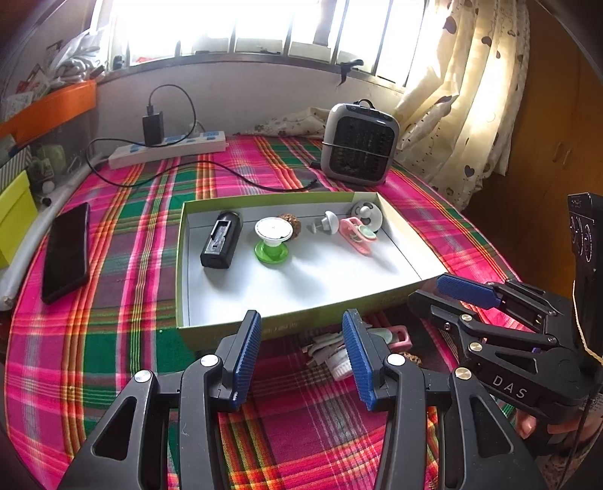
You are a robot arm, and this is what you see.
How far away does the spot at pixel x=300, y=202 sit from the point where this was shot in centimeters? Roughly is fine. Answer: About 26 cm from the camera.
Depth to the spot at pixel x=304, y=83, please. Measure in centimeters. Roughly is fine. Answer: Close to 49 cm.
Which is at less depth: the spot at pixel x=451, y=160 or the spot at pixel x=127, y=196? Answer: The nearer one is the spot at pixel x=127, y=196.
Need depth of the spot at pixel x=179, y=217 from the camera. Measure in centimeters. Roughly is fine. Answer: It's 25 cm away.
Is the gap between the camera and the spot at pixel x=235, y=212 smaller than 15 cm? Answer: No
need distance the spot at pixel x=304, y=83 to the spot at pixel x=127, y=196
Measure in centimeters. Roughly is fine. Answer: My estimate is 51 cm.
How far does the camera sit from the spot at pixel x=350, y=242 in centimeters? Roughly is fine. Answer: Looks like 26 cm.
